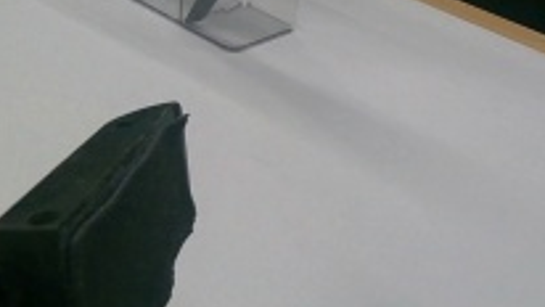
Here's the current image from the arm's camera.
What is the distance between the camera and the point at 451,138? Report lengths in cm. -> About 28.6 cm
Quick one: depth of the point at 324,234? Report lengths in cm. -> About 22.2 cm
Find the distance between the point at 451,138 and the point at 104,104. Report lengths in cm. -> About 16.7 cm
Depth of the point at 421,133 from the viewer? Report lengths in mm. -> About 285 mm
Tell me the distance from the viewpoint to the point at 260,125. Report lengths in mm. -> About 274 mm
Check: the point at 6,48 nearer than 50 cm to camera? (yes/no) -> Yes
